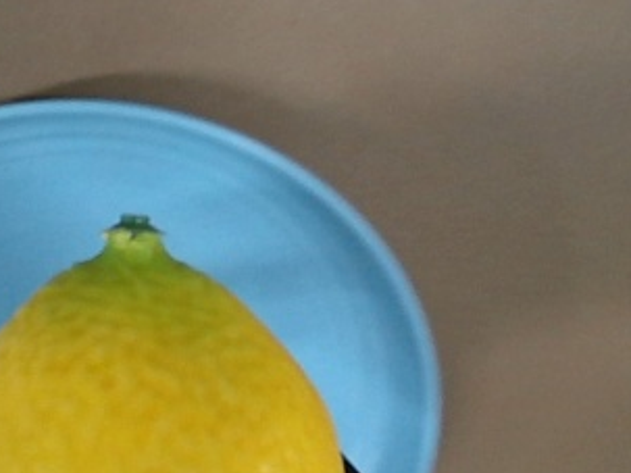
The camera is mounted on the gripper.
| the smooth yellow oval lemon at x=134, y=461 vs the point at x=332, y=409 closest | the smooth yellow oval lemon at x=134, y=461 |
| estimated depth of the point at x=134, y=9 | 20 centimetres |
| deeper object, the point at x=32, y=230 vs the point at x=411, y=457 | the point at x=411, y=457 |
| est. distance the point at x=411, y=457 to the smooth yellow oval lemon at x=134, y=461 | 17 centimetres |
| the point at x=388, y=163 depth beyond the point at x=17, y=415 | 14 centimetres |
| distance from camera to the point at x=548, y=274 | 26 centimetres |
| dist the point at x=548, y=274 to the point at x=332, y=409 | 8 centimetres |
